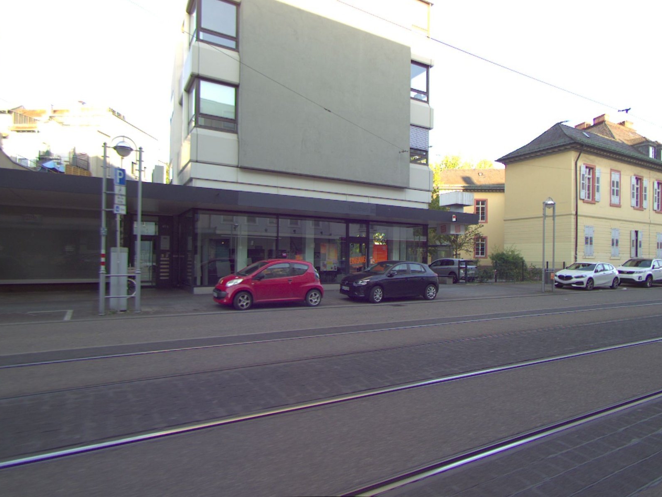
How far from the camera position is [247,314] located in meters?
10.6

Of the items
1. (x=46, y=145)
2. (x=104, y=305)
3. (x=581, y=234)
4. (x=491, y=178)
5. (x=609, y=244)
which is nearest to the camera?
(x=104, y=305)

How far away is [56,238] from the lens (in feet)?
50.7

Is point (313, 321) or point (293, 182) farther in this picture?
point (293, 182)

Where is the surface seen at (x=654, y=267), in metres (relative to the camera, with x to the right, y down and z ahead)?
(20.01, 1.15, 24.98)

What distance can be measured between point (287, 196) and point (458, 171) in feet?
121

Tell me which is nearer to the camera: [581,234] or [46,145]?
[581,234]

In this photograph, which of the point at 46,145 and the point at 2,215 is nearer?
the point at 2,215

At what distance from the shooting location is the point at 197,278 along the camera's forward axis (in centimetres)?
1730

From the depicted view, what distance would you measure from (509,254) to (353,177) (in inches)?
494

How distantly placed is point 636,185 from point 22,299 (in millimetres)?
39862

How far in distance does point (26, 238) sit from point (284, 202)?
9508mm

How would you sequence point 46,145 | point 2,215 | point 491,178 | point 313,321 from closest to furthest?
1. point 313,321
2. point 2,215
3. point 46,145
4. point 491,178

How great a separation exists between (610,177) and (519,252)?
8.61 meters

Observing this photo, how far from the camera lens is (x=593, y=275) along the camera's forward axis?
71.9ft

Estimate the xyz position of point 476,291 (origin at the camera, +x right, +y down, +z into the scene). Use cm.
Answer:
(642, 182, 1785)

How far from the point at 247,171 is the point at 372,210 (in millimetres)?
5430

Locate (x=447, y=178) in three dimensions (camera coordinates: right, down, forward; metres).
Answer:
(13.27, -7.72, 46.53)

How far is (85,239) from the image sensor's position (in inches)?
627

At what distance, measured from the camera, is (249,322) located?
9206 mm

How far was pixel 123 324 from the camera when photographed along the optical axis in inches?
345

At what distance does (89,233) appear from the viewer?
16009 millimetres

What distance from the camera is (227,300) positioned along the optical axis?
39.0 feet
